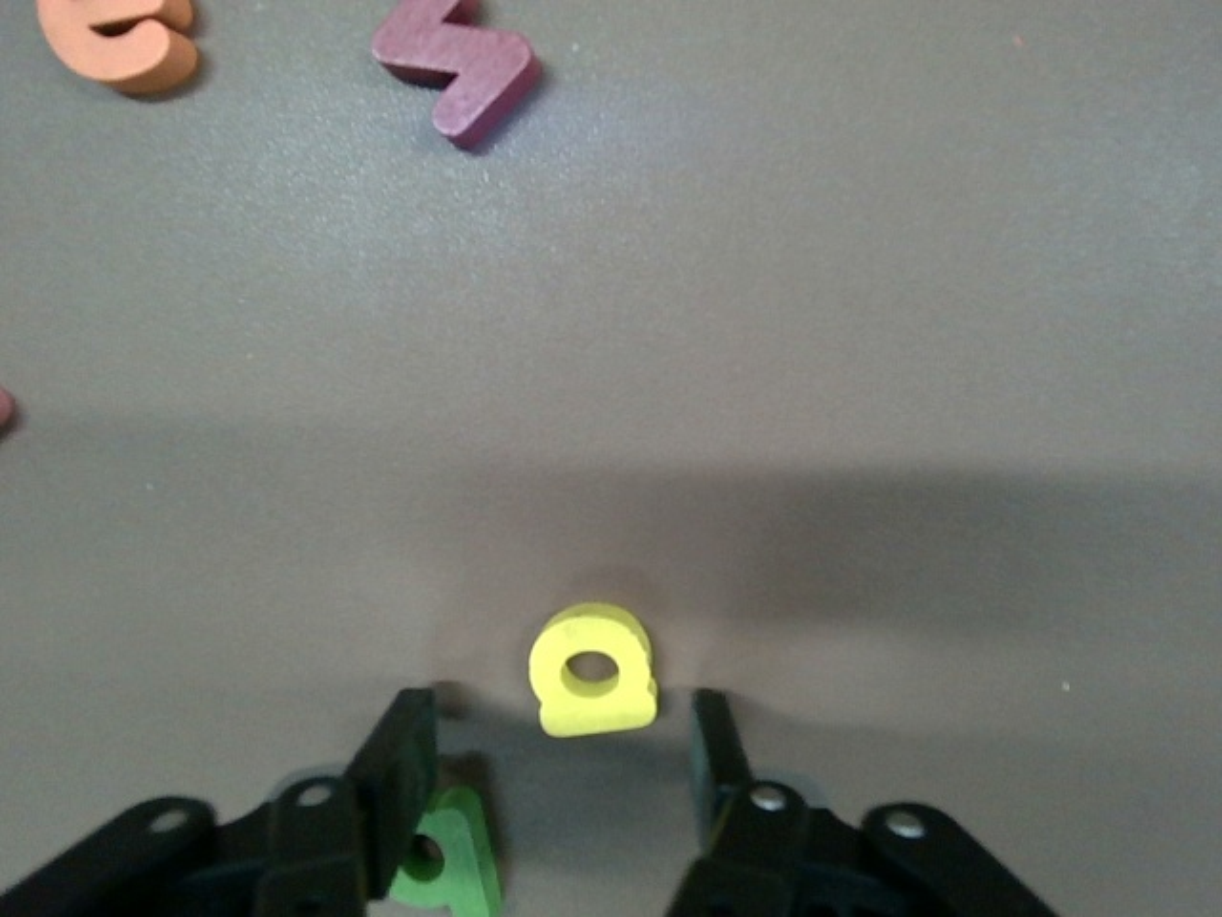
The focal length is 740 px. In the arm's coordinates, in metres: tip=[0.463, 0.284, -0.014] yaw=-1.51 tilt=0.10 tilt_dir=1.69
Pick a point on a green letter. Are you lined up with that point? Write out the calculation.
Green letter: at (447, 862)
Going straight down, the gripper lands at: (567, 730)
Error right in the picture ~ -0.025 m
Error up in the picture ~ -0.026 m
Picture right, in the arm's axes = (cos(yaw), sin(yaw)) = (cos(-1.51), sin(-1.51)) = (0.061, -0.998)
Picture up, in the arm's axes = (-sin(yaw), cos(yaw)) = (0.998, 0.061)
Move = error right * picture right + error up * picture up = -0.025 * (0.061, -0.998) + (-0.026) * (0.998, 0.061) = (-0.027, 0.023) m
Target = tip + move = (0.463, 0.284) + (-0.027, 0.023) = (0.436, 0.307) m
Distance to move = sqrt((-0.027)**2 + 0.023**2) = 0.035 m
Lined up (within 0.02 m)? 0.035 >= 0.02, so no
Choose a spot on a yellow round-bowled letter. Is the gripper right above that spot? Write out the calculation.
Yellow round-bowled letter: at (594, 671)
Going straight down, the gripper lands at: (567, 730)
Error right in the picture ~ 0.007 m
Error up in the picture ~ 0.016 m
Picture right, in the arm's axes = (cos(yaw), sin(yaw)) = (cos(-1.51), sin(-1.51)) = (0.061, -0.998)
Picture up, in the arm's axes = (-sin(yaw), cos(yaw)) = (0.998, 0.061)
Move = error right * picture right + error up * picture up = 0.007 * (0.061, -0.998) + 0.016 * (0.998, 0.061) = (0.016, -0.006) m
Target = tip + move = (0.463, 0.284) + (0.016, -0.006) = (0.479, 0.278) m
Distance to move = sqrt(0.016**2 + (-0.006)**2) = 0.017 m
Lined up (within 0.02 m)? 0.017 < 0.02, so yes
